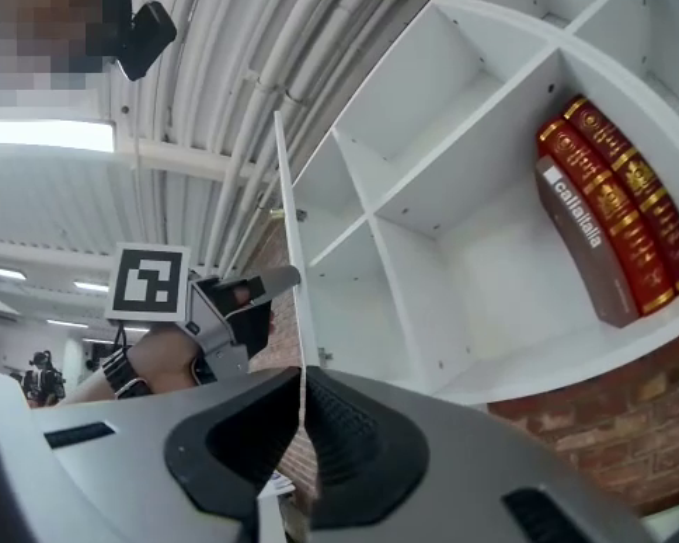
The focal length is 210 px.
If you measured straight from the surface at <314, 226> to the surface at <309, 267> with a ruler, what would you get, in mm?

~206 millimeters.

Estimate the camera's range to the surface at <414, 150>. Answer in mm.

~576 millimeters.

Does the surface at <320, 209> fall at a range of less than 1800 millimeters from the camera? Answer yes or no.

Yes.

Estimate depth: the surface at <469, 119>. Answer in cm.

~24.1 centimeters.

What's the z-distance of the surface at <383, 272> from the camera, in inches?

~24.9 inches.

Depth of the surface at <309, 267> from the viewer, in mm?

~537 millimeters.

